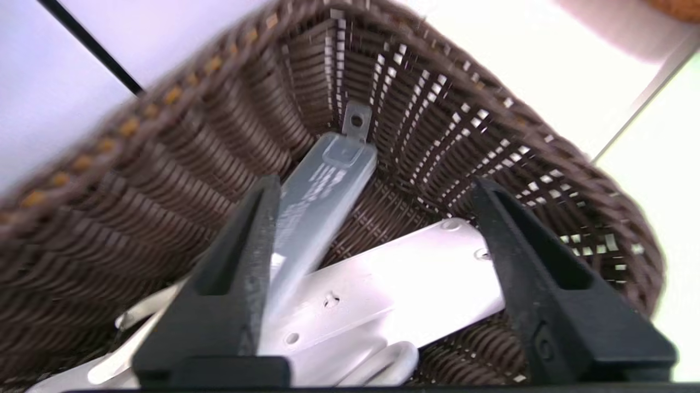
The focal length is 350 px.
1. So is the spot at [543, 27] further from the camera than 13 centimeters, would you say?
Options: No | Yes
Yes
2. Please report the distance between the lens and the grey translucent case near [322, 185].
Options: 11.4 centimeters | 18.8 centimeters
18.8 centimeters
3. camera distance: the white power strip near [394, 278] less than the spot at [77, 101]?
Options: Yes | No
No
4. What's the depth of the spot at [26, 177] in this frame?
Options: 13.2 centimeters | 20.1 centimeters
13.2 centimeters
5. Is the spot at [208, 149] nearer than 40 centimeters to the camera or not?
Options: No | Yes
Yes
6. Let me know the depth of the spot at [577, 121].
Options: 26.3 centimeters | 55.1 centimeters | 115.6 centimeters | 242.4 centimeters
26.3 centimeters
